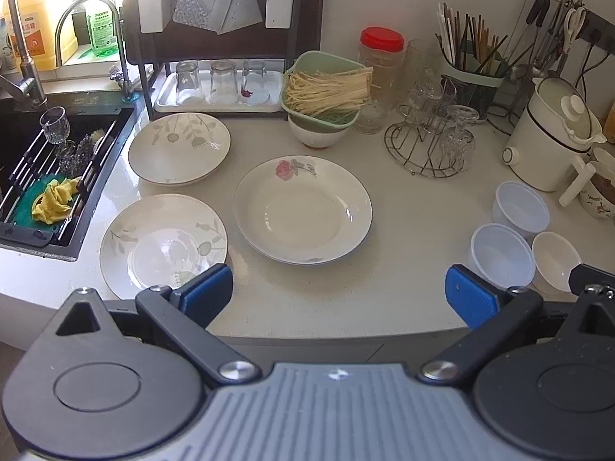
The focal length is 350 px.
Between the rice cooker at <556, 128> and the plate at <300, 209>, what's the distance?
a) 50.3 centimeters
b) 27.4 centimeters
a)

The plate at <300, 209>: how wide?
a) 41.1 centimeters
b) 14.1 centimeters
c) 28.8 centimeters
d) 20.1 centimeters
d)

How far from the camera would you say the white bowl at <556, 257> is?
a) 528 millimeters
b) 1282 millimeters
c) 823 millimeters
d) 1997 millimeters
a)

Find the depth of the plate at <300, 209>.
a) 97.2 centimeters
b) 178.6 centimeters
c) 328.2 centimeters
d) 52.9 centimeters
d)

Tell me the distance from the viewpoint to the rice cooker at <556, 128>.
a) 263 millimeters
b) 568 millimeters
b)

